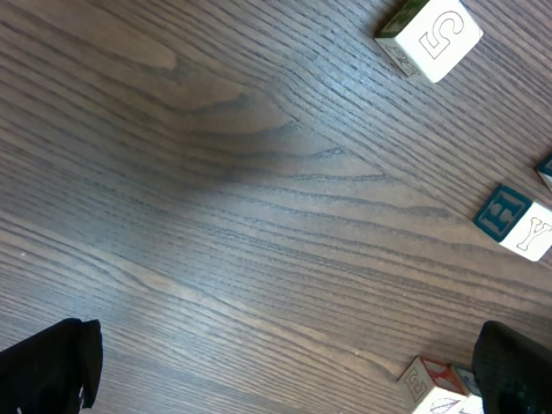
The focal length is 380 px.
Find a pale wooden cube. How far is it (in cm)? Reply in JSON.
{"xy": [515, 219], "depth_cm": 21.2}
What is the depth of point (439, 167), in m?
0.225
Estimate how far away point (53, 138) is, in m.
0.195
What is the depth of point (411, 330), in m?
0.276
